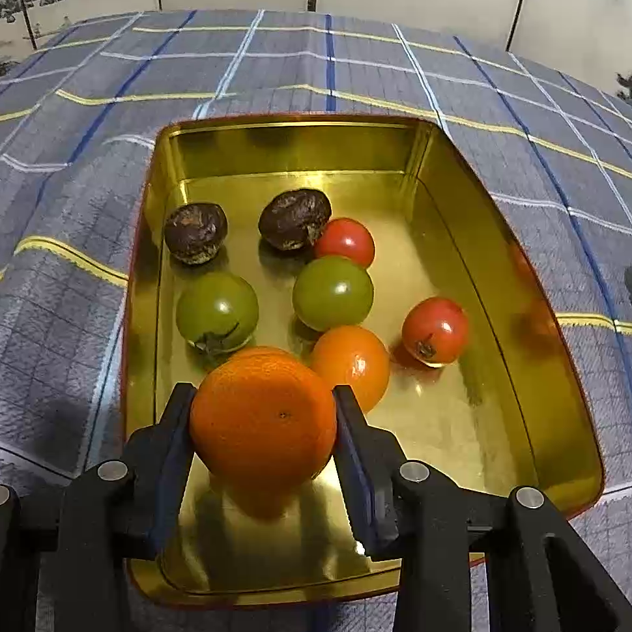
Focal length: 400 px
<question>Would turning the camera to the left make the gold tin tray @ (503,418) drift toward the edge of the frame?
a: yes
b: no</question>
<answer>a: yes</answer>
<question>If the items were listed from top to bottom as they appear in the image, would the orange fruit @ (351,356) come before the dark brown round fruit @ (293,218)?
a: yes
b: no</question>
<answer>b: no</answer>
